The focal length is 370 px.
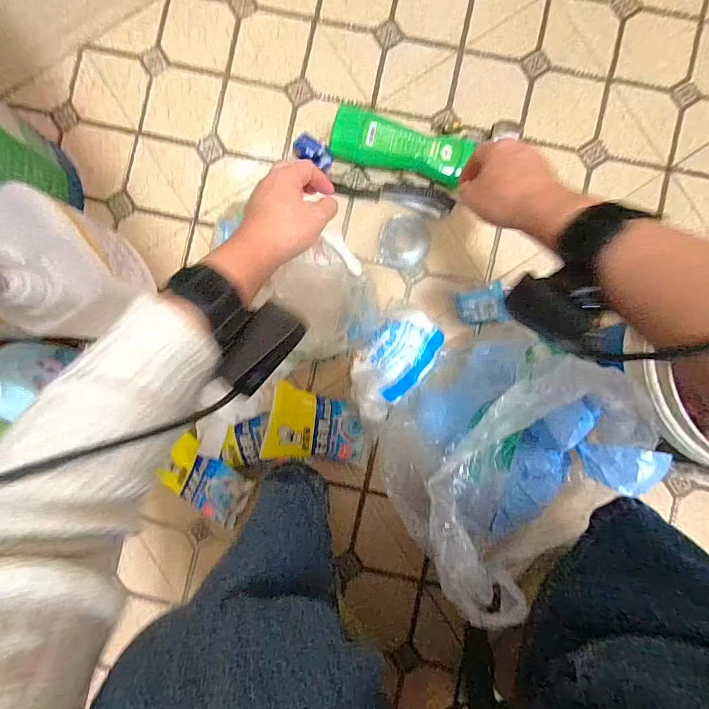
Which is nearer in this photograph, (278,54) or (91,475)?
(91,475)

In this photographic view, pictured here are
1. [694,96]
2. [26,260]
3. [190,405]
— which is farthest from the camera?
[694,96]

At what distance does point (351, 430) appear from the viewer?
0.481m

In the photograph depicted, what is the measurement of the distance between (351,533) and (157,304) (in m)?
0.409

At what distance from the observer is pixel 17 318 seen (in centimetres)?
37.1

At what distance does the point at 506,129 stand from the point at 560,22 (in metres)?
0.206

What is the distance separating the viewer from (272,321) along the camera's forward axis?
0.266 meters

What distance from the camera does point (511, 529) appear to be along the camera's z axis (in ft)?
1.296

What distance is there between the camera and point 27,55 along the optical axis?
48.0 centimetres

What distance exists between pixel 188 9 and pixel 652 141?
2.196 ft

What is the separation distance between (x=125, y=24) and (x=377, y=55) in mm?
355

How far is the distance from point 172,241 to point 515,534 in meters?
0.569

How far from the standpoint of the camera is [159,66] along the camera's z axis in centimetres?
51.4

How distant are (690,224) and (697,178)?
0.200ft

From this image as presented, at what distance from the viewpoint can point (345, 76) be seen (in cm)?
51.6

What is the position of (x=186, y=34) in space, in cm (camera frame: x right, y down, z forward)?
(-23.4, -44.6, 51.3)

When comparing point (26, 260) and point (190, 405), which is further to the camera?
point (26, 260)

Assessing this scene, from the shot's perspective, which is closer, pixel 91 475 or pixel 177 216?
pixel 91 475

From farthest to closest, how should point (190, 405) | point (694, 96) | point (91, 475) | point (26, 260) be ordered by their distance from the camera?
point (694, 96) > point (26, 260) > point (190, 405) > point (91, 475)

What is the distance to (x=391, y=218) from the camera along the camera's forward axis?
51.0 centimetres

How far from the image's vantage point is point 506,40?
0.511m

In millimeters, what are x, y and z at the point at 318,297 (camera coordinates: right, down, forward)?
(-45, -70, 454)

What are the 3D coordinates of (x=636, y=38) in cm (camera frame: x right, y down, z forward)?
(38.5, -43.1, 50.3)
